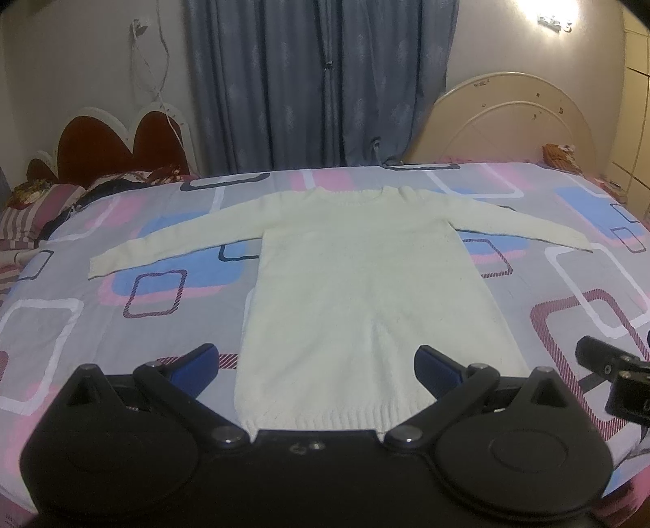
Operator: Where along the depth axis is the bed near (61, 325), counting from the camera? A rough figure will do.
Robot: 15 in.
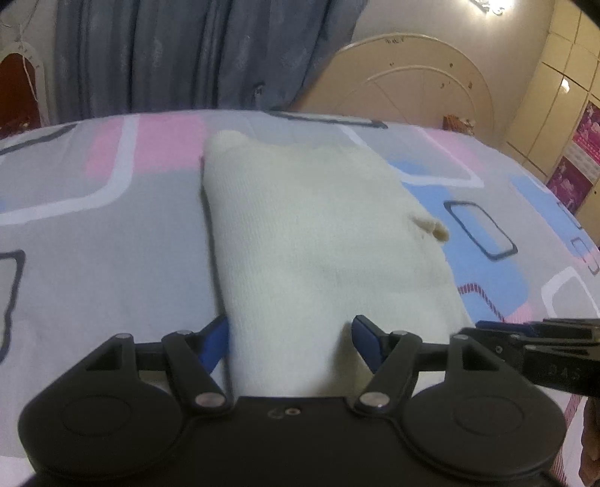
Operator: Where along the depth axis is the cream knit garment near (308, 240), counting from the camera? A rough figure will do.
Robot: 7 in.
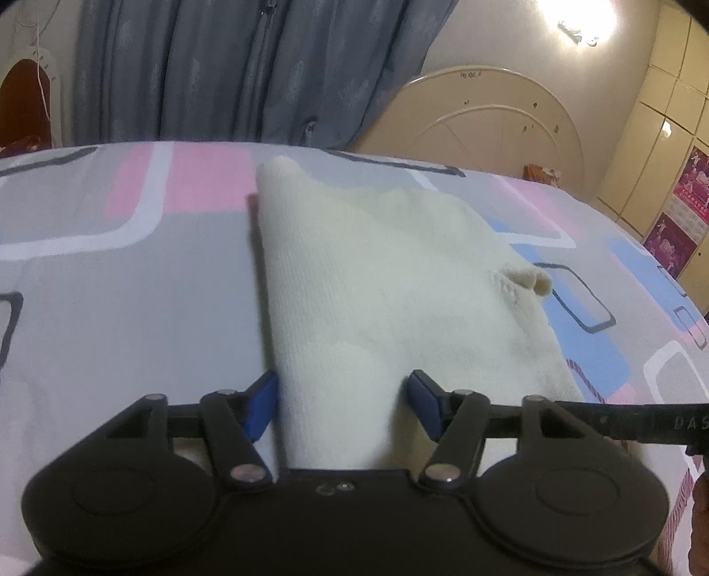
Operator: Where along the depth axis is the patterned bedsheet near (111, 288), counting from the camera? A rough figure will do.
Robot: 6 in.
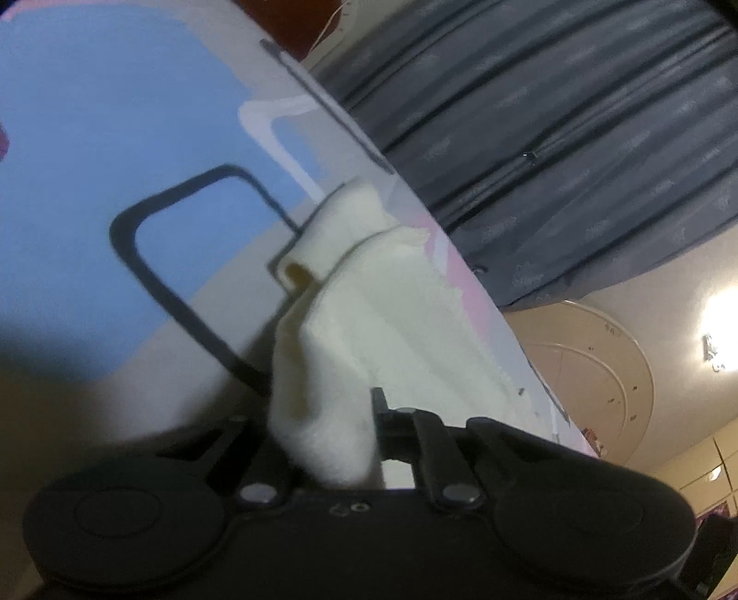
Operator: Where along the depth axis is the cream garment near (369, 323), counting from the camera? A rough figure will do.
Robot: 7 in.
